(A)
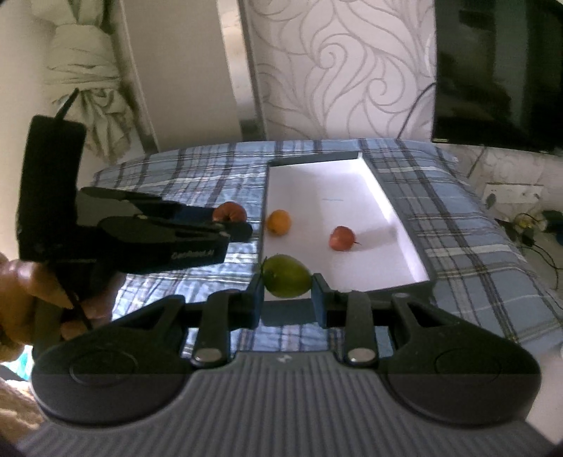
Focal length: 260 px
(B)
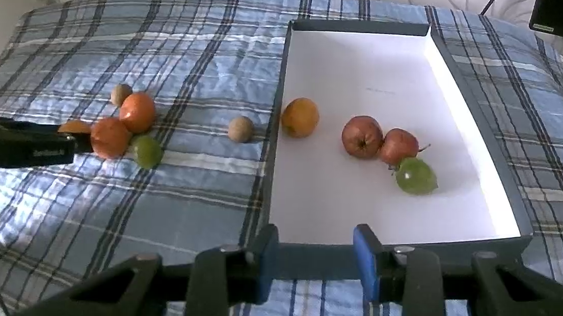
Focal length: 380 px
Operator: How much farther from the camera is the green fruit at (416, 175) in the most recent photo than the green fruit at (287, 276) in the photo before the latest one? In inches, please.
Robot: 5.2 in
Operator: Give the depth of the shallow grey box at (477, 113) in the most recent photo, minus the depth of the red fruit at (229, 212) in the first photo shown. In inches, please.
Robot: 3.0 in
